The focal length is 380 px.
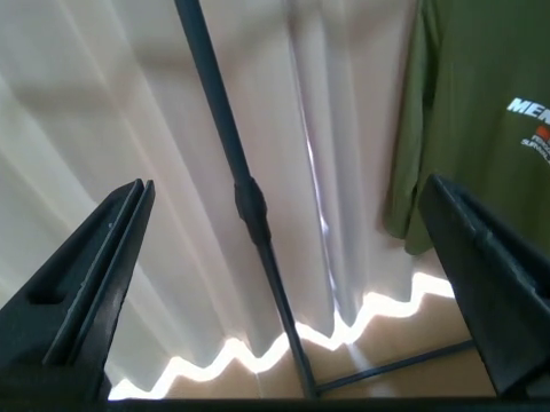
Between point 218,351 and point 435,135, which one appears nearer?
point 435,135

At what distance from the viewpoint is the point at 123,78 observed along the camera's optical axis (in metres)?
0.459

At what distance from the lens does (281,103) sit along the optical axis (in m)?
0.531

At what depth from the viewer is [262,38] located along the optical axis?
0.465 m

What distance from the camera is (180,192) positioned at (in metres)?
0.599

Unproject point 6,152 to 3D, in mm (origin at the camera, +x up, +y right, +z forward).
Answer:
(72, -360, 482)

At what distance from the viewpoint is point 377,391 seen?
98.0 cm

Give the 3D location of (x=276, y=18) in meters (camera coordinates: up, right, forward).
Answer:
(0.229, 0.002, 0.455)

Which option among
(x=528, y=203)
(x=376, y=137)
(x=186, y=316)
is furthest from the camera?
(x=186, y=316)

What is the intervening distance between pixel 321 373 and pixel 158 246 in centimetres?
61.4

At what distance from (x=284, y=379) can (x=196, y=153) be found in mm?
734

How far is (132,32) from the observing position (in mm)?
429

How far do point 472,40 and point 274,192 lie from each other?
0.363 metres

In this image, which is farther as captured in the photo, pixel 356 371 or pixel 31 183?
pixel 356 371

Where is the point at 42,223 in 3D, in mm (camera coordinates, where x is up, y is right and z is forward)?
(-28, -368, 575)

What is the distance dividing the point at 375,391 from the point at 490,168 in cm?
72.9

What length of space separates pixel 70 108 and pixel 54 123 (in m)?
0.031

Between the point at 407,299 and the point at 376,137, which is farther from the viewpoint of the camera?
the point at 407,299

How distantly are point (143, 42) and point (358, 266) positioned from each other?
0.670 m

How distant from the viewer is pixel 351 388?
99.3cm

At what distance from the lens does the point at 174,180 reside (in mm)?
581

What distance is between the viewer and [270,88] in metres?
0.512

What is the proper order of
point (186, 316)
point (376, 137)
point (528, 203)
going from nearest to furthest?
point (528, 203) < point (376, 137) < point (186, 316)
